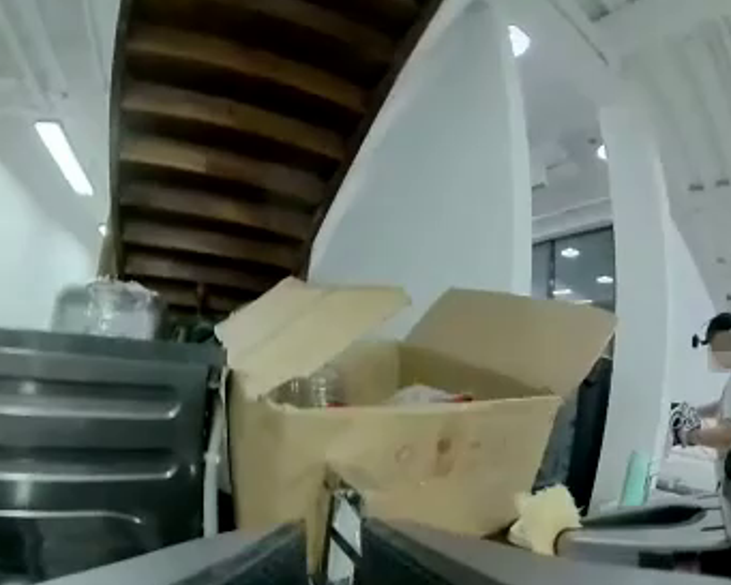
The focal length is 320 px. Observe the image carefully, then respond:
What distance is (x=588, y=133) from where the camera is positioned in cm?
260.0

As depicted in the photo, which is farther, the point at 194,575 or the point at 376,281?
the point at 376,281

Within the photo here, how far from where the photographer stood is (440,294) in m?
1.128

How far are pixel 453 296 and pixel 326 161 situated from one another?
111.9 centimetres

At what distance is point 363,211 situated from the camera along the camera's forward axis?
1.756 m

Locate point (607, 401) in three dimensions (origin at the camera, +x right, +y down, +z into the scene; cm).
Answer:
(109.7, 43.3, 123.8)

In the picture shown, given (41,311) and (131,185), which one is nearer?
(131,185)

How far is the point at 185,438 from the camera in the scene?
402 millimetres

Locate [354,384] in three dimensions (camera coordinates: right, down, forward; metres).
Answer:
(-0.029, 0.267, 0.916)

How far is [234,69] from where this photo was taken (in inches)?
50.57

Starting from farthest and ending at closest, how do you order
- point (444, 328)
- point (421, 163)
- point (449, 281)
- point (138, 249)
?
point (138, 249)
point (421, 163)
point (449, 281)
point (444, 328)

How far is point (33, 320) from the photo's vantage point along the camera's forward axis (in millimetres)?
1904

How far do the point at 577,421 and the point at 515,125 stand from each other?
3.900 feet

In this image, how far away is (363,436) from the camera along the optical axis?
0.367 metres

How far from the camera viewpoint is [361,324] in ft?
1.348

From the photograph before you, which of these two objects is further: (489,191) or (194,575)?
(489,191)

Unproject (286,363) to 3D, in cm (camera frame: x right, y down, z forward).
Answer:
(-10.3, 9.1, 40.5)

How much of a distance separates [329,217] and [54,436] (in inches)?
71.67

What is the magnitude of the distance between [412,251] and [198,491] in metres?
1.123

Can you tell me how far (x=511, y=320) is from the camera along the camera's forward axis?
2.631ft

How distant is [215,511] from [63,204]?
11.409 ft

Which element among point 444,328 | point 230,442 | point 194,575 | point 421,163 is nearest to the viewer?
point 194,575

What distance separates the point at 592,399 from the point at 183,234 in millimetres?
2398
